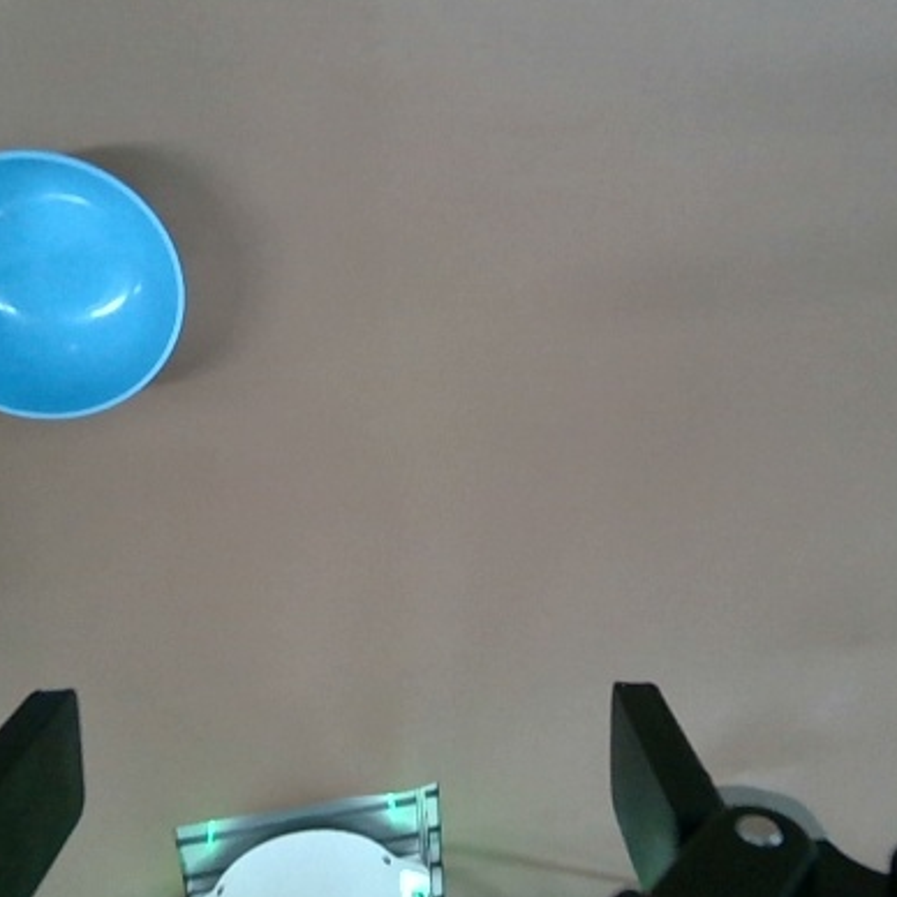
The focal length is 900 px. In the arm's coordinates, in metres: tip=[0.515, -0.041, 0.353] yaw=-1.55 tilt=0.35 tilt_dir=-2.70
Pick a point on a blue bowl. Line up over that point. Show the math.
Blue bowl: pixel (38, 283)
Where the gripper would land: (286, 219)
Error right in the image ≈ -0.134 m
Error up in the image ≈ -0.023 m
Image right, in the arm's axes = (cos(yaw), sin(yaw)) = (cos(-1.55), sin(-1.55)) = (0.021, -1.000)
Image up, in the arm's axes = (-sin(yaw), cos(yaw)) = (1.000, 0.021)
Move = error right × image right + error up × image up = -0.134 × (0.021, -1.000) + (-0.023) × (1.000, 0.021) = (-0.026, 0.134) m
Goal = tip + move = (0.515, -0.041) + (-0.026, 0.134) = (0.489, 0.093) m
Distance to move = √((-0.026)² + 0.134²) = 0.136 m
Lined up already (within 0.02 m)? 0.136 ≥ 0.02, so no
